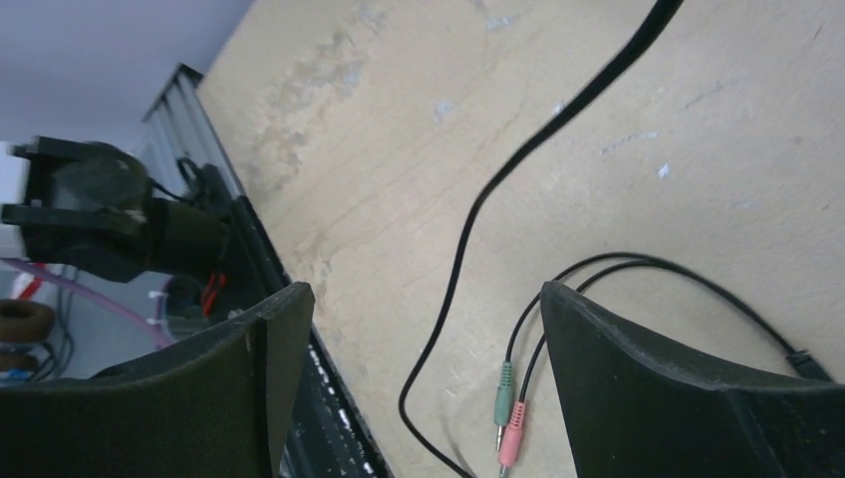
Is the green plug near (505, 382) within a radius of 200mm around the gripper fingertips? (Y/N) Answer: Y
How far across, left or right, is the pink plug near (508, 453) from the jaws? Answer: right by 42mm
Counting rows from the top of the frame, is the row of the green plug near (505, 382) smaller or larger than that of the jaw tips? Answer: larger
